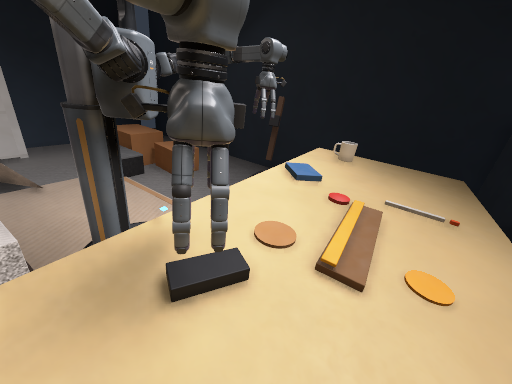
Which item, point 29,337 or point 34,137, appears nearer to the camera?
point 29,337

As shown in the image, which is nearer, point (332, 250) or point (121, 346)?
point (121, 346)

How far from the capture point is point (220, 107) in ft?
0.841

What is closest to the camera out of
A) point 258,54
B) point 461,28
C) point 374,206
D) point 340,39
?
point 374,206

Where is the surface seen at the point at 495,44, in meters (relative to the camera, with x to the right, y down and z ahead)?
(2.207, -1.359, 2.064)

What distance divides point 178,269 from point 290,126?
10.657 feet

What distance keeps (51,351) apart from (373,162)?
1456 millimetres

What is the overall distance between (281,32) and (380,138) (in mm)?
1933

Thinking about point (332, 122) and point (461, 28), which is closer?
point (461, 28)

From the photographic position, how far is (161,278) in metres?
0.378

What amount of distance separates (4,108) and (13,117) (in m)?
0.115

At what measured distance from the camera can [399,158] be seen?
8.946 ft

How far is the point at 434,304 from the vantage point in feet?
1.300

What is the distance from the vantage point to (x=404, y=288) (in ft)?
1.388

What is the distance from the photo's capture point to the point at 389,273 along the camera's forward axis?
0.456 m

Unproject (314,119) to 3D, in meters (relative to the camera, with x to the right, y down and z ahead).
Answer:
(0.818, -1.014, 3.133)

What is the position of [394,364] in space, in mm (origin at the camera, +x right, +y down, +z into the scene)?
(183, 228, 296)

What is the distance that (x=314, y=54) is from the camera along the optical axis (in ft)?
9.495

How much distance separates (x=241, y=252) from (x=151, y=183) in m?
2.535

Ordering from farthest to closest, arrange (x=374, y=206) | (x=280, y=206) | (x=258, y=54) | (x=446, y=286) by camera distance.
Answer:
(x=258, y=54)
(x=374, y=206)
(x=280, y=206)
(x=446, y=286)

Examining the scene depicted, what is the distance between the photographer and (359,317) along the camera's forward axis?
0.354m

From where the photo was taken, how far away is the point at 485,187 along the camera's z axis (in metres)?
1.979

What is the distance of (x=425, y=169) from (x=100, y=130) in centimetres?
312.4
